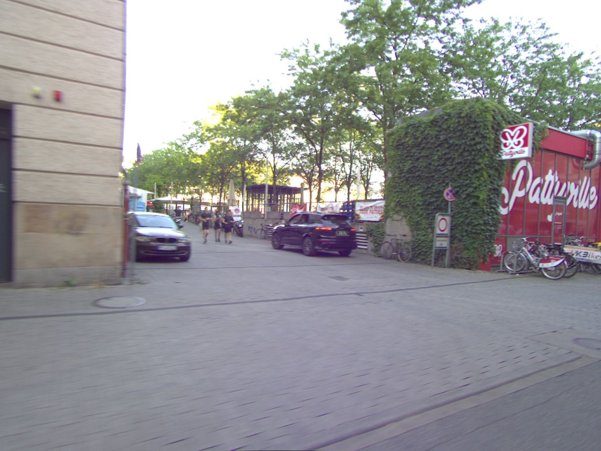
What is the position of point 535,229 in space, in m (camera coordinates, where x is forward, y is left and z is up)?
(14.58, -8.98, -0.15)

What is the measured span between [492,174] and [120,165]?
1101 cm

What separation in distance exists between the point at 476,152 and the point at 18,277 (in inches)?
486

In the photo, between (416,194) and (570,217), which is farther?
(570,217)

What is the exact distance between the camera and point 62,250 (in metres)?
6.53

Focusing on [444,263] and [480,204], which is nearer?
[480,204]

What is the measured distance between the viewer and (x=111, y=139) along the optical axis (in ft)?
22.8

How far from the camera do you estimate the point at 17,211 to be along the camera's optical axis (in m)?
6.15

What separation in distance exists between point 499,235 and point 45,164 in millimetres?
13498

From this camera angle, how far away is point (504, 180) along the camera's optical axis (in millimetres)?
13198

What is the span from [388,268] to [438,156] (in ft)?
14.1

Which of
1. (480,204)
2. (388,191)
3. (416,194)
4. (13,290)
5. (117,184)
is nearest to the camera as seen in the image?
(13,290)

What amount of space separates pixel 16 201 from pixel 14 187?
0.22 m

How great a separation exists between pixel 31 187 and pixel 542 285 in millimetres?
11889

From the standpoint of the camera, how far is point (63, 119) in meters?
6.53

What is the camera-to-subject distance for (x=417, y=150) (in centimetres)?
1392

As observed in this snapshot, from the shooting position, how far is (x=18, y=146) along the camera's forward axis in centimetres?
615

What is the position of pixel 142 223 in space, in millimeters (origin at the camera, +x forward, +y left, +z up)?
(13149, 5720, 72)

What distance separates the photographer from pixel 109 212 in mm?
6969

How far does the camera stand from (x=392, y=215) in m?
15.1

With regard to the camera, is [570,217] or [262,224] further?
[262,224]

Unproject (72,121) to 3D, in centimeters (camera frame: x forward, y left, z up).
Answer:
(660, 418, 183)

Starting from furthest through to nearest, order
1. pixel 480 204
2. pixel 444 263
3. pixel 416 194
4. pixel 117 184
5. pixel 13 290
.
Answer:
pixel 416 194
pixel 444 263
pixel 480 204
pixel 117 184
pixel 13 290
